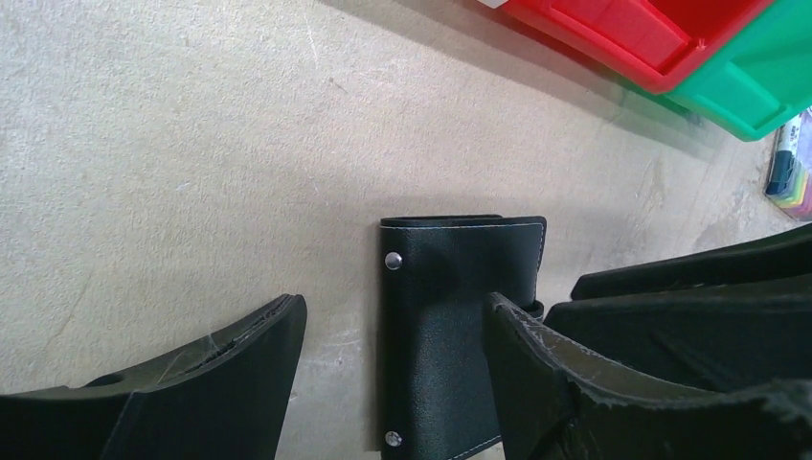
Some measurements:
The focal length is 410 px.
The way the red bin @ <652, 37> must go, vertically in the frame, to land at the black card holder @ <455, 258> is down.
To line up with the black card holder @ <455, 258>, the gripper should sidestep right.
As seen in the photo, from the red bin @ <652, 37> the gripper is off to the left.
